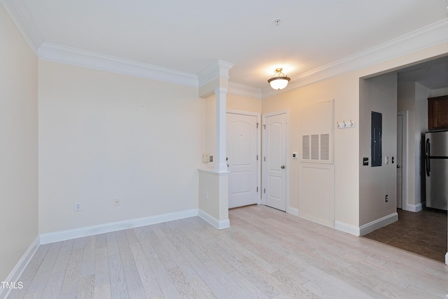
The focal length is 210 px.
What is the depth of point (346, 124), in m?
3.239
